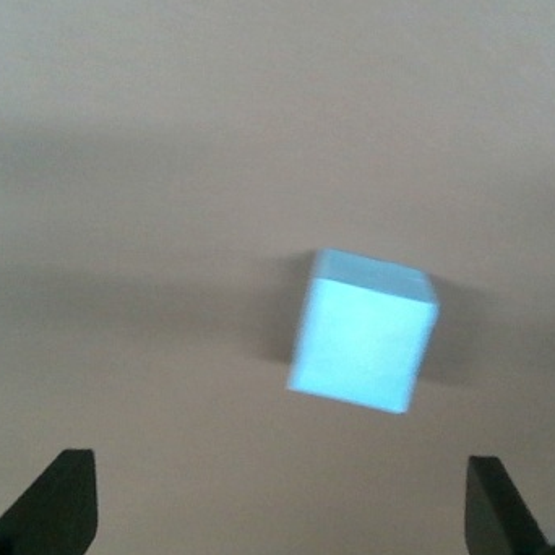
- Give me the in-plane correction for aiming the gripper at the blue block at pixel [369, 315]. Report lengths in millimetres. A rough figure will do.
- 32 millimeters right and 22 millimeters up
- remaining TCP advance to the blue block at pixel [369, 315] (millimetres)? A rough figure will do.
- About 132 millimeters
